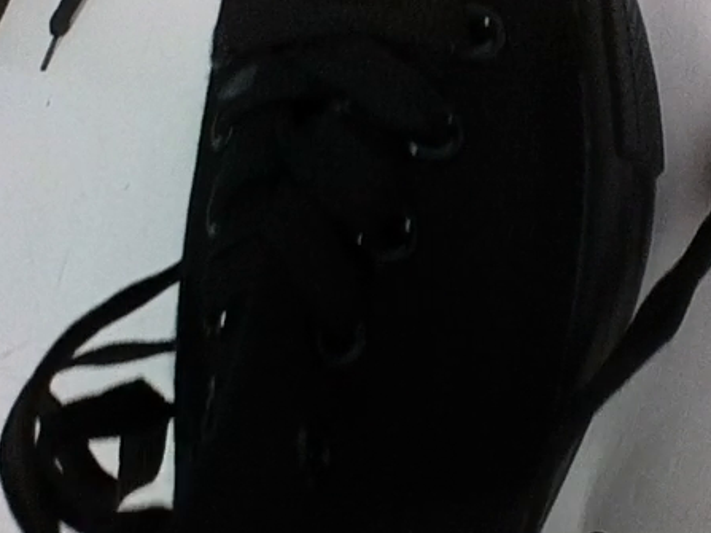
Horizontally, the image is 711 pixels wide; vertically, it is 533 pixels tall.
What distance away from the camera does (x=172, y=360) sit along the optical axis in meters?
0.155

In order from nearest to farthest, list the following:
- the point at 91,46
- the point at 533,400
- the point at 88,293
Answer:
the point at 533,400, the point at 88,293, the point at 91,46

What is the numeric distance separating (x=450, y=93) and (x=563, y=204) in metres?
0.022

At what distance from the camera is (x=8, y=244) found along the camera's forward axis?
0.749 ft

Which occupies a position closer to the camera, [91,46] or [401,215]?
[401,215]

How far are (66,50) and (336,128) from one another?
0.713ft

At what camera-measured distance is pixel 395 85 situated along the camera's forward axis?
74 mm

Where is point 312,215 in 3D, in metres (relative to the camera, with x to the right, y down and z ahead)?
(-0.006, -0.007, 0.075)

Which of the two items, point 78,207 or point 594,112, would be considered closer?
point 594,112

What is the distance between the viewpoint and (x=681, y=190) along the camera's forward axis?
92 millimetres

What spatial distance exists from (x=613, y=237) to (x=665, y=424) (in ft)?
0.150

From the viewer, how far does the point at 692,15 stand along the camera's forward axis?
0.092 m

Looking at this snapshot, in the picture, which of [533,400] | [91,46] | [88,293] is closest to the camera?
[533,400]

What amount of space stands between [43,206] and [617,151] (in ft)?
0.732

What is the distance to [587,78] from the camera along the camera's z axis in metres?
0.069

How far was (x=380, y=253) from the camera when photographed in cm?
7.3

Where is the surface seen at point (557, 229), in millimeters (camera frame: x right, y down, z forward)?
(26, -5, 67)

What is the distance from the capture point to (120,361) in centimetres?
16.9

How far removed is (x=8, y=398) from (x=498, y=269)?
0.791 ft

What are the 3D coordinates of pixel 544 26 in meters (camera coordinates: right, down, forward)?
(0.026, -0.034, 0.070)

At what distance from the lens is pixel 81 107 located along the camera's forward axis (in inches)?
8.05

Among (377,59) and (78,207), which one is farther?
(78,207)

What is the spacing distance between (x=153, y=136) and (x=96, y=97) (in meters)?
0.051
